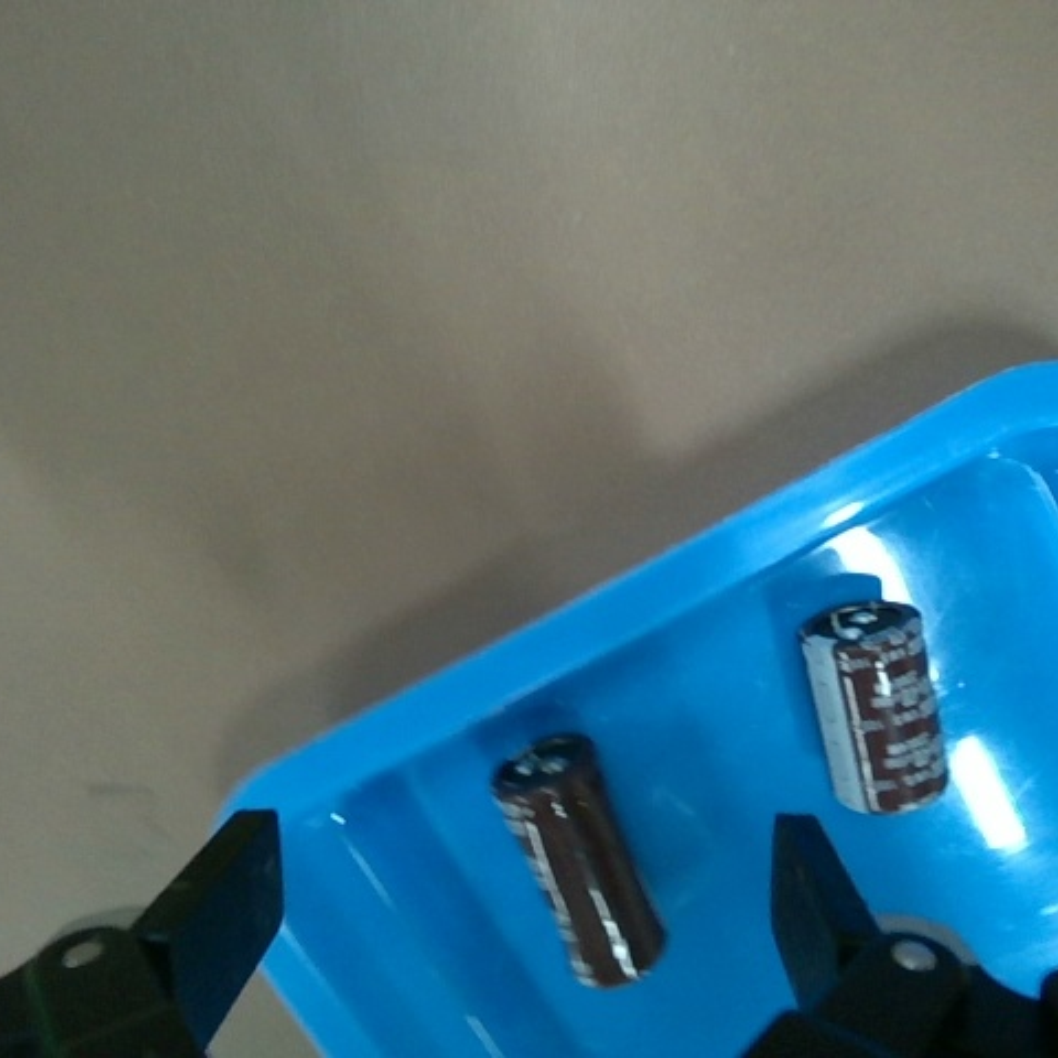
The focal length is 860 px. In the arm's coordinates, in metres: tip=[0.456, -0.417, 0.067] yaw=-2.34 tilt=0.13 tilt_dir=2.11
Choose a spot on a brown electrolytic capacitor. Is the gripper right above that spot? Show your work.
Brown electrolytic capacitor: pixel (552, 792)
Where the gripper would land: (551, 707)
Error right in the picture ≈ 0.001 m
Error up in the picture ≈ -0.011 m
Picture right, in the arm's axes = (cos(yaw), sin(yaw)) = (cos(-2.34), sin(-2.34)) = (-0.696, -0.718)
Picture up, in the arm's axes = (-sin(yaw), cos(yaw)) = (0.718, -0.696)
Move = error right · picture right + error up · picture up = 0.001 · (-0.696, -0.718) + (-0.011) · (0.718, -0.696) = (-0.009, 0.007) m
New position = tip + move = (0.456, -0.417) + (-0.009, 0.007) = (0.447, -0.410) m
Length of the move = √((-0.009)² + 0.007²) = 0.011 m
Lined up (within 0.02 m)? 0.011 < 0.02, so yes
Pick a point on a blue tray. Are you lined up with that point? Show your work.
Blue tray: pixel (1050, 516)
Where the gripper would land: (551, 707)
Error right in the picture ≈ 0.129 m
Error up in the picture ≈ 0.052 m
Picture right, in the arm's axes = (cos(yaw), sin(yaw)) = (cos(-2.34), sin(-2.34)) = (-0.696, -0.718)
Picture up, in the arm's axes = (-sin(yaw), cos(yaw)) = (0.718, -0.696)
Move = error right · picture right + error up · picture up = 0.129 · (-0.696, -0.718) + 0.052 · (0.718, -0.696) = (-0.052, -0.129) m
New position = tip + move = (0.456, -0.417) + (-0.052, -0.129) = (0.404, -0.546) m
Length of the move = √((-0.052)² + (-0.129)²) = 0.139 m
Lined up (within 0.02 m)? 0.139 ≥ 0.02, so no
